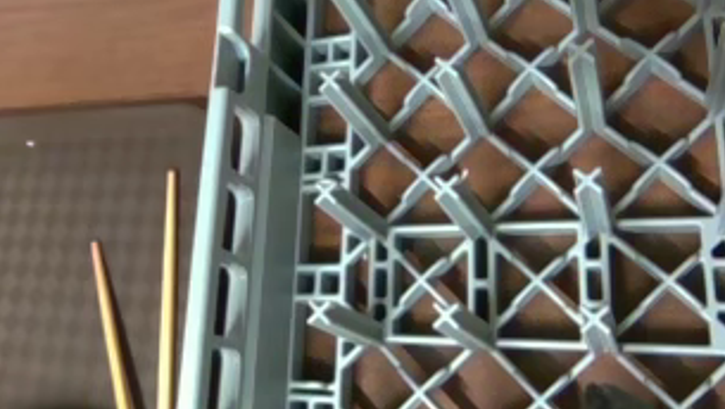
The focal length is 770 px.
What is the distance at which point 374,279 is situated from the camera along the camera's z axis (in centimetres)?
40.1

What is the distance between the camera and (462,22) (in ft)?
1.288

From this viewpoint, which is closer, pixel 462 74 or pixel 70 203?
pixel 462 74

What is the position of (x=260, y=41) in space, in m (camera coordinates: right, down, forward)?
(-0.055, -0.087, 0.406)

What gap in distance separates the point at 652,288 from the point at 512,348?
66 mm

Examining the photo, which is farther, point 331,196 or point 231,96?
point 231,96

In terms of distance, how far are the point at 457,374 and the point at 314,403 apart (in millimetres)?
71

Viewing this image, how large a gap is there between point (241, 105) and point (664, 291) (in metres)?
0.207

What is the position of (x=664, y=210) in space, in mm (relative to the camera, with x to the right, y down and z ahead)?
(132, 2, 374)

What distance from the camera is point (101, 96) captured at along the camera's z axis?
50.9 centimetres

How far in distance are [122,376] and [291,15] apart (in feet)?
0.757

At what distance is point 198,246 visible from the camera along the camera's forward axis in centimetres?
34.3

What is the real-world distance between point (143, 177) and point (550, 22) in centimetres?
25.3

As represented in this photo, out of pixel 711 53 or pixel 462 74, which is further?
pixel 711 53

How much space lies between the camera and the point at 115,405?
436 millimetres

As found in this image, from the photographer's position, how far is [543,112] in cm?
40.6

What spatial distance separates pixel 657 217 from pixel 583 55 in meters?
0.096

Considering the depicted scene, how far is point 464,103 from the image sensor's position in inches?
14.46

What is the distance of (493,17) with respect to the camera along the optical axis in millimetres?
420

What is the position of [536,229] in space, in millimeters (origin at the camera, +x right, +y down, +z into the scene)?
(79, 11, 382)

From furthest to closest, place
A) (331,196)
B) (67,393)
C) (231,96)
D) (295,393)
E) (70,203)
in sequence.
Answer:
(70,203), (67,393), (295,393), (231,96), (331,196)

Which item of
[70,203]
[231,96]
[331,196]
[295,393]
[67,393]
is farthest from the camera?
[70,203]

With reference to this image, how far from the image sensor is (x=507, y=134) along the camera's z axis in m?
0.409
